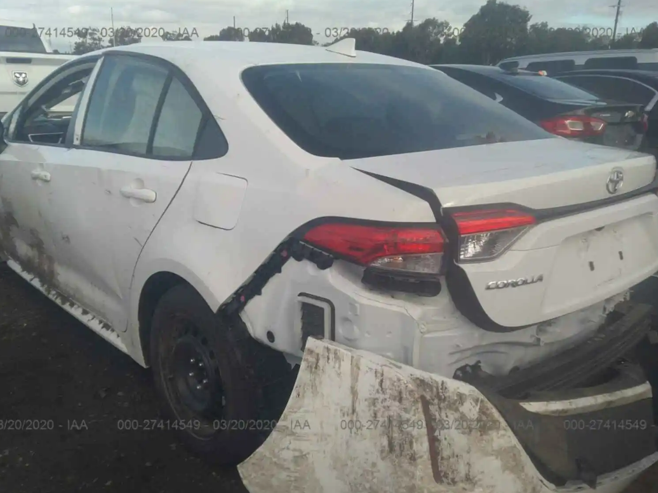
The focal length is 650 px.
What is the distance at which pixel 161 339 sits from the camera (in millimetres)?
2720

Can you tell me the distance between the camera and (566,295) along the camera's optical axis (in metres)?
2.08

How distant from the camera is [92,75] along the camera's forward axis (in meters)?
3.32

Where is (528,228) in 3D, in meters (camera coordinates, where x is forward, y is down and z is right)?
(1.95, -0.05, 0.60)

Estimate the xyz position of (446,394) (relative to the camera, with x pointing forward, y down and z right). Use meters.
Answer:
(1.66, 0.38, 0.30)

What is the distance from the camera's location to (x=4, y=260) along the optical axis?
4517 millimetres

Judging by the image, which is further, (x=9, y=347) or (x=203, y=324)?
(x=9, y=347)

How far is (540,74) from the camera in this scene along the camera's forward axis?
22.4ft

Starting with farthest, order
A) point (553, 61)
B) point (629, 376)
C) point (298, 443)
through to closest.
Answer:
point (553, 61) → point (629, 376) → point (298, 443)

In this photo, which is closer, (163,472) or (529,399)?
(529,399)

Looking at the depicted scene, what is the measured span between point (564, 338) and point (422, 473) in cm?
84

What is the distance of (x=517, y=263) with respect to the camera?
1904 mm

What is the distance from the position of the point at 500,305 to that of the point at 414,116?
3.26 ft

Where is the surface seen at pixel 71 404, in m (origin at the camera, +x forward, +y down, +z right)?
(3.15, 0.77, -1.26)

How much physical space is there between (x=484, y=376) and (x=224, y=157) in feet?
3.89

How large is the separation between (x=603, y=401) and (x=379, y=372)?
2.72ft

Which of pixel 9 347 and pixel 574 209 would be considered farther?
pixel 9 347

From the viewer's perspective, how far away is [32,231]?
377cm

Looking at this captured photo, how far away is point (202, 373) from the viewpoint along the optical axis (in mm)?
2595

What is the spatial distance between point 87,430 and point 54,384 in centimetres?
51

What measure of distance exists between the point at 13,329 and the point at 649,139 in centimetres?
678

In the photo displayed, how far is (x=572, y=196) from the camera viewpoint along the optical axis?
82.5 inches

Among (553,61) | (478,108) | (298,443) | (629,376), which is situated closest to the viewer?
(298,443)
